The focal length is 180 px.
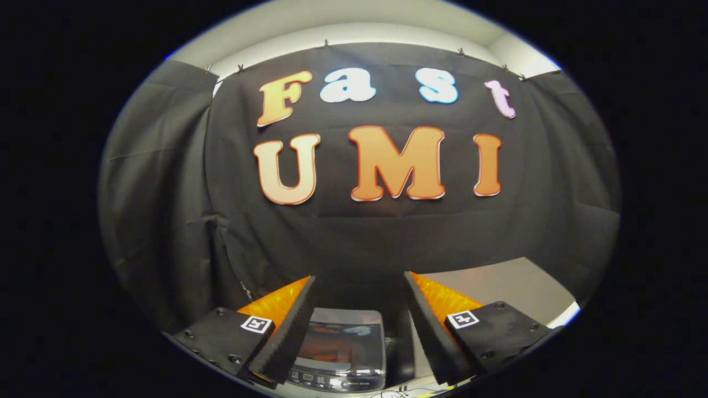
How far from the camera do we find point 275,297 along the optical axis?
97 mm

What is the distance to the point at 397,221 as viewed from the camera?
2.218 ft

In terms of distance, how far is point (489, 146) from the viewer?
581 mm

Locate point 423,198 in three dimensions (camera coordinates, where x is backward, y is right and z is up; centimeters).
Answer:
(-64.2, 24.4, 1.4)

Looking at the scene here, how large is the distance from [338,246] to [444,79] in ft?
3.33

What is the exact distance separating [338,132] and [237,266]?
2.973ft

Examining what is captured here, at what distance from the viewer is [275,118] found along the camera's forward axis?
2.125ft

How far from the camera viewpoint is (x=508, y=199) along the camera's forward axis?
0.60 metres

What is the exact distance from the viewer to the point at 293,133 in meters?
0.65

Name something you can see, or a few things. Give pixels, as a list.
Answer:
- small grey washing machine (339, 354)
- pale tabletop (514, 287)

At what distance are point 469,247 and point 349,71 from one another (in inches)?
41.95

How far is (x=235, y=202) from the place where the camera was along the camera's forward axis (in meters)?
0.73

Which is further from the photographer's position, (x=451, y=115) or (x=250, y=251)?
(x=250, y=251)

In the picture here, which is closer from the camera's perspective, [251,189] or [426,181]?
[426,181]

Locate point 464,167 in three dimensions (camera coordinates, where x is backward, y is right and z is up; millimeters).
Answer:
(-611, 421, 157)

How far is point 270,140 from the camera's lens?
0.67m

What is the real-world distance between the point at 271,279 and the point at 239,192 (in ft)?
1.92

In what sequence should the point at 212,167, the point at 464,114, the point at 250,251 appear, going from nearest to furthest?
the point at 464,114
the point at 212,167
the point at 250,251
